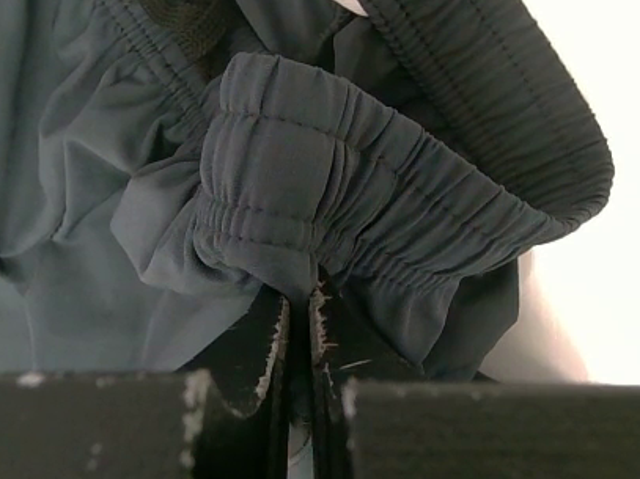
Range to pixel (342, 90) in mm? Number only.
154
Range to pixel (282, 220) in mm? Number only.
156
Range to pixel (41, 142) in mm? Number only.
263
Range to pixel (478, 148) in mm? Number only.
222
Range to pixel (90, 184) in mm? Number only.
263
Range to pixel (585, 84) in mm? Number only.
214
